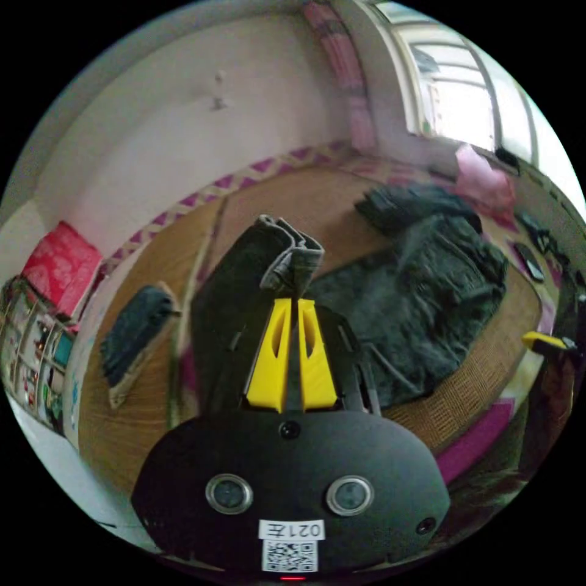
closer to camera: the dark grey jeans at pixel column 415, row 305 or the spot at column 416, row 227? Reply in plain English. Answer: Comparing the dark grey jeans at pixel column 415, row 305 with the spot at column 416, row 227, the nearer to the camera is the dark grey jeans at pixel column 415, row 305.
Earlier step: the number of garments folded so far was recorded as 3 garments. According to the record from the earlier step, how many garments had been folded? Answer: 3 garments.
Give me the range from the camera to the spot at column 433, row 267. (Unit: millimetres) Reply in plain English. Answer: From where the picture was taken, the spot at column 433, row 267 is about 366 mm away.
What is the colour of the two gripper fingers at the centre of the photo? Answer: Yellow.
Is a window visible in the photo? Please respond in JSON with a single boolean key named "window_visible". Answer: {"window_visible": true}
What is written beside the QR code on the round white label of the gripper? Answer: The label is rectangular, not round; it reads 021左.
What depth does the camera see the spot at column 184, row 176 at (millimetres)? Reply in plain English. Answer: The spot at column 184, row 176 appears at a camera distance of 1315 mm.
